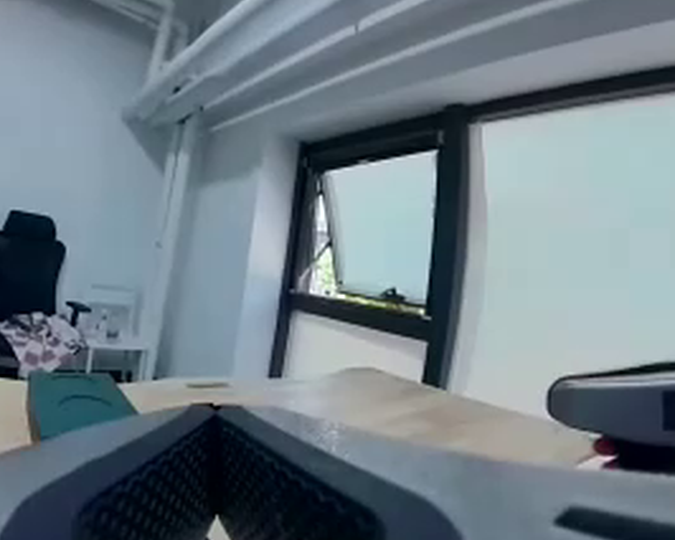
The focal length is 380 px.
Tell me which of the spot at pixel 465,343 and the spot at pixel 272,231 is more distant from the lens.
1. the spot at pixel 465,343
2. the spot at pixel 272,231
2.
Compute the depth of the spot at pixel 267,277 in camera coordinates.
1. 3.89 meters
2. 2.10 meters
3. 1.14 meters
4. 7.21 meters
2.
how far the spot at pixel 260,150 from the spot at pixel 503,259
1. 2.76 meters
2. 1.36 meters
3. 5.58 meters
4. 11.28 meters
2.
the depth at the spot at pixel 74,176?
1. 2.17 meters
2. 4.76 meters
1.
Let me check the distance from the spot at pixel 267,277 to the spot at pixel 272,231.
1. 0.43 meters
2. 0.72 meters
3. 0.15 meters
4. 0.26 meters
4.
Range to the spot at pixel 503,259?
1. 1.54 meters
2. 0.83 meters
1.
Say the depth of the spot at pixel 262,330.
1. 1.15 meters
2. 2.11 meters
2.
